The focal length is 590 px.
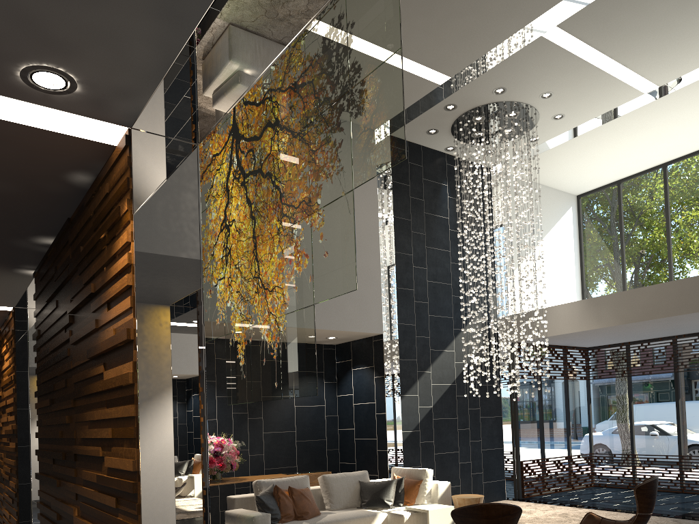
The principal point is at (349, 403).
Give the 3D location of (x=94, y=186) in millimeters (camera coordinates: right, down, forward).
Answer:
(-1307, -1112, 3017)

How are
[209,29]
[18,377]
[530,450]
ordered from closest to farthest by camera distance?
1. [209,29]
2. [18,377]
3. [530,450]

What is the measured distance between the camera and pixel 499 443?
10.3 metres

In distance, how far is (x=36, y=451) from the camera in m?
4.72

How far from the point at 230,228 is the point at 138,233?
7.18ft

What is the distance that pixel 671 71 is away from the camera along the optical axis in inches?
306

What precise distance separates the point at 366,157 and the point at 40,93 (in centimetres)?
159

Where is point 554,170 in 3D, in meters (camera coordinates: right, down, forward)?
(3.76, -4.26, 10.78)

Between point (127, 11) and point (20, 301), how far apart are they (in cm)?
476

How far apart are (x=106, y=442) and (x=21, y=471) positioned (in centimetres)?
382

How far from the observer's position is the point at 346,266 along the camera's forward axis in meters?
3.37

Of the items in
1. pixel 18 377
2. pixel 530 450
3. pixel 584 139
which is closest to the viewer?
pixel 18 377

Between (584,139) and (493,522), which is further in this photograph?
(584,139)

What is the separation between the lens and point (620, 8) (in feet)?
21.3

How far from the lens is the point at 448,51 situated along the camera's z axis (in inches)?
281

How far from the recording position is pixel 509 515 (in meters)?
3.88

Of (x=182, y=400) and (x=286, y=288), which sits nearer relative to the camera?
(x=182, y=400)

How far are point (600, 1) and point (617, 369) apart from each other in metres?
6.71

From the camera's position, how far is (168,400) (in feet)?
8.52

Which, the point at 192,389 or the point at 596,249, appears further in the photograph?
the point at 596,249

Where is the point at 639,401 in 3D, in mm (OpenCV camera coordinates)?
(5449, -34, 11067)

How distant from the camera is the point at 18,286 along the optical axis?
522 cm

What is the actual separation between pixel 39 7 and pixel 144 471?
1.67 meters
